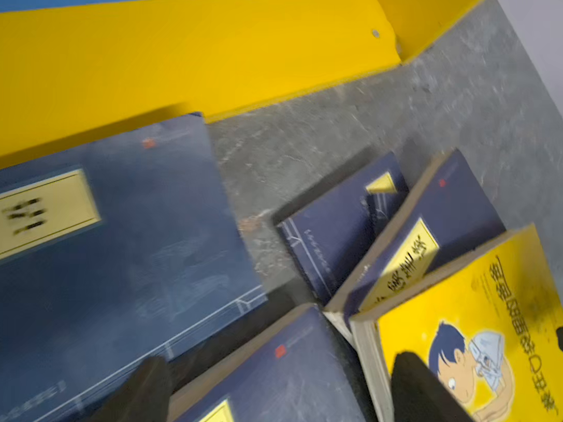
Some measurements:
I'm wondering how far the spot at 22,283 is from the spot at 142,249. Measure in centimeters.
That's roughly 6.1 cm.
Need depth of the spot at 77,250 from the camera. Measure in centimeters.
The camera is 19.6 cm from the spot at 77,250.
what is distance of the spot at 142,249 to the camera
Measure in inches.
It's about 8.4 in away.
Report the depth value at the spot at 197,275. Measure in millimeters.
Depth: 227 mm.
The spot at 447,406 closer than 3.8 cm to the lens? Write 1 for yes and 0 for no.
0
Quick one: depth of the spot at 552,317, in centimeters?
30.6 cm or so.
